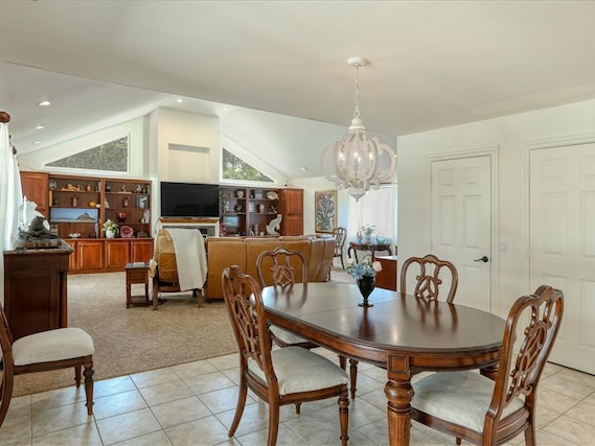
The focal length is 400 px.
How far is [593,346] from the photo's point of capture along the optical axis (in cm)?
331

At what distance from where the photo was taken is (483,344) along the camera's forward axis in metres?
1.80

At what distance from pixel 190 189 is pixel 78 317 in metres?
4.75

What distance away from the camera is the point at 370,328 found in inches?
79.8

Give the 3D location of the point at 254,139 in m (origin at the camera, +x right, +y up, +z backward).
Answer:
(-1.13, 2.22, -10.56)

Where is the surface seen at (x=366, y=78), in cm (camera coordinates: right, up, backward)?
(51, 106, -292)

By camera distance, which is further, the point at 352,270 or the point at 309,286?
the point at 309,286

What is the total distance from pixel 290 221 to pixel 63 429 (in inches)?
358

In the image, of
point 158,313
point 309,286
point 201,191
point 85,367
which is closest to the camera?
point 85,367

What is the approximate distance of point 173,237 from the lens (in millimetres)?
5440

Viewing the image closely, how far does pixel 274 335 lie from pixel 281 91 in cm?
195

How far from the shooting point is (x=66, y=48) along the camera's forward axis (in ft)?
8.05

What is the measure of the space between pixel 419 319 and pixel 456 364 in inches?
19.2

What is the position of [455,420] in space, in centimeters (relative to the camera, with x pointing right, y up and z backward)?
(71, -89, -178)

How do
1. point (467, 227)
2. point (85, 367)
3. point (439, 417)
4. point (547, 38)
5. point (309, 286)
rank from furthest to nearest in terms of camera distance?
point (467, 227) > point (309, 286) > point (85, 367) > point (547, 38) > point (439, 417)

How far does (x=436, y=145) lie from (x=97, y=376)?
4044 mm

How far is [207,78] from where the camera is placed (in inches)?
117

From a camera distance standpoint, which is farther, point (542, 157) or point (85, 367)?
point (542, 157)

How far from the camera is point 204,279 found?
18.3 ft

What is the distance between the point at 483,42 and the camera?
226cm

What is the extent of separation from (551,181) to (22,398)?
456cm

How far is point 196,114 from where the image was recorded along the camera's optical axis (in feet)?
31.4
